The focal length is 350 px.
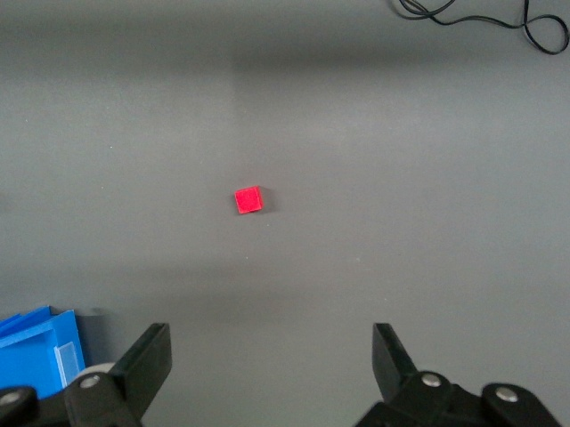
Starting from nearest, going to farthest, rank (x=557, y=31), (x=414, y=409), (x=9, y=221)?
(x=414, y=409) → (x=557, y=31) → (x=9, y=221)

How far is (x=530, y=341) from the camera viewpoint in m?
0.602

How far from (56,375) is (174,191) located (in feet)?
1.277

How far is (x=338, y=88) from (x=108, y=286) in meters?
0.523

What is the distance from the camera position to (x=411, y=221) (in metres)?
0.580

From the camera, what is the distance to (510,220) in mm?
576

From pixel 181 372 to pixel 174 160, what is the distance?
1.254 ft

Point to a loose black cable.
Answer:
(485,18)

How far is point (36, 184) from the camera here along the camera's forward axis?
0.589m

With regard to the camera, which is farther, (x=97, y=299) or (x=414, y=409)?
(x=97, y=299)

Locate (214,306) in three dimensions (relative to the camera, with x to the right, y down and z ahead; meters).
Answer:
(-0.129, 0.162, 0.609)

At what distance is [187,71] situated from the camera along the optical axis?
0.557 meters

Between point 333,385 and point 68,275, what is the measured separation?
0.516 meters

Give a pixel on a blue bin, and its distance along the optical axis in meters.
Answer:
(36, 351), 0.595 meters

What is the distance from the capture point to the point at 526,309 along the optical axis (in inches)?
23.43

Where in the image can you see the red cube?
(248,200)

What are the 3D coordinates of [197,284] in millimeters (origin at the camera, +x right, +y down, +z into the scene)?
(-158, 122, 605)

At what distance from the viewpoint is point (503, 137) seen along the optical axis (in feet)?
1.832

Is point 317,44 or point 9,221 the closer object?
point 317,44

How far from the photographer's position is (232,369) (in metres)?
0.623
